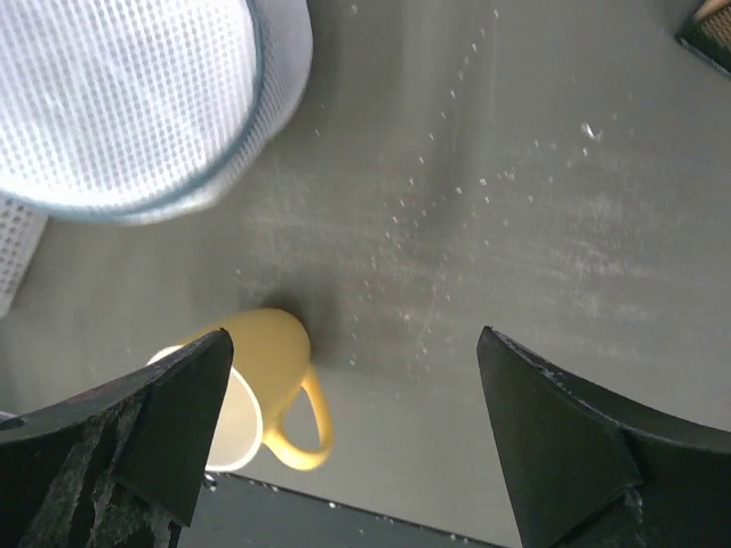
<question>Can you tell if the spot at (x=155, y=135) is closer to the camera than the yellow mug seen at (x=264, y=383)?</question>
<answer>Yes</answer>
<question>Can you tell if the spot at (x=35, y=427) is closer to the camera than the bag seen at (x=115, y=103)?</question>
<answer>Yes</answer>
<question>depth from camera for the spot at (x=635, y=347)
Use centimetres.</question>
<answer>28.6 cm</answer>
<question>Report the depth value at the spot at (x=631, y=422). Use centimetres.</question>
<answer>7.6 cm</answer>
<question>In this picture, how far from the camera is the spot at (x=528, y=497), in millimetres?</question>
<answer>106 mm</answer>
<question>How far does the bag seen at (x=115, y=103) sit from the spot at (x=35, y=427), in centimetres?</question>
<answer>13.5 cm</answer>
